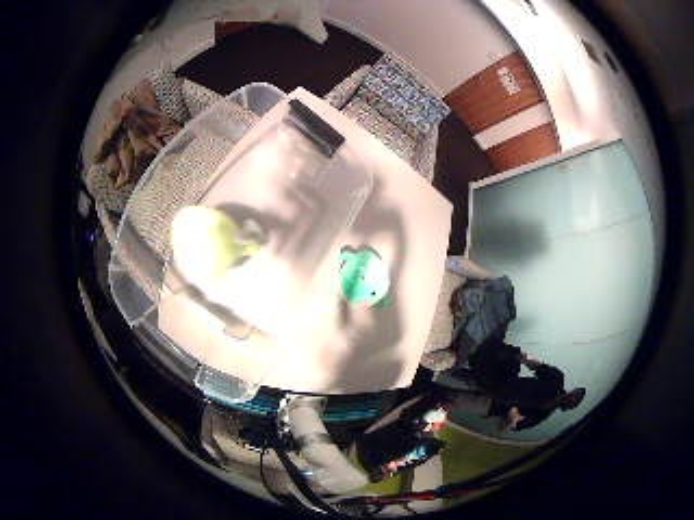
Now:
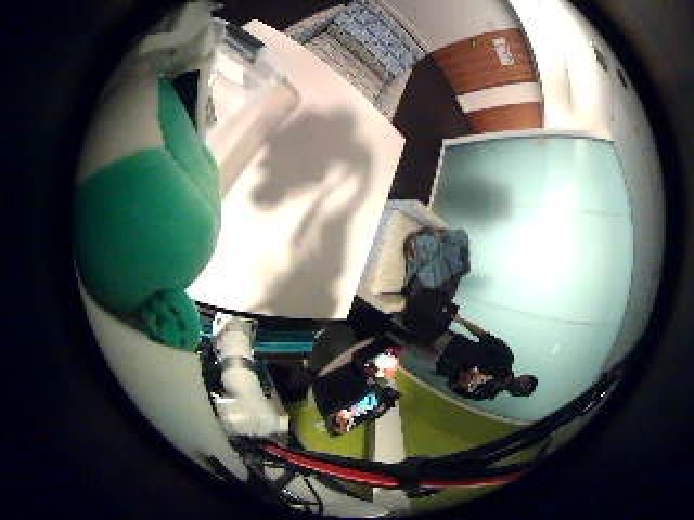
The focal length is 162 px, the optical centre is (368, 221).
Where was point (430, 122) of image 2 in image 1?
[458, 171]
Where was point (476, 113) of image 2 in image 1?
[494, 150]
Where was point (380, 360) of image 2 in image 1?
[430, 416]
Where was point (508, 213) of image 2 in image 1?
[541, 247]
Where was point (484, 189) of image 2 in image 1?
[515, 228]
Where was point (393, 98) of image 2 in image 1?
[429, 159]
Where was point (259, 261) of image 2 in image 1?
[337, 348]
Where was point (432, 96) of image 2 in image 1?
[452, 142]
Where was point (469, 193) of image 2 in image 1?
[504, 235]
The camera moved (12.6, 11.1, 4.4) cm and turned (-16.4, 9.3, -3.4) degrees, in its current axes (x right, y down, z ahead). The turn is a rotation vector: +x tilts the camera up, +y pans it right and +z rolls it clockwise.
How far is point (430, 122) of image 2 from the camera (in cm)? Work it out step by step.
Same point in image 1: (458, 171)
Lens distortion: too large to triangulate
Estimated depth: about 233.9 cm
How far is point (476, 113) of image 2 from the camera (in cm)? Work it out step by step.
Same point in image 1: (494, 150)
Lens distortion: too large to triangulate
Estimated depth: about 332.6 cm
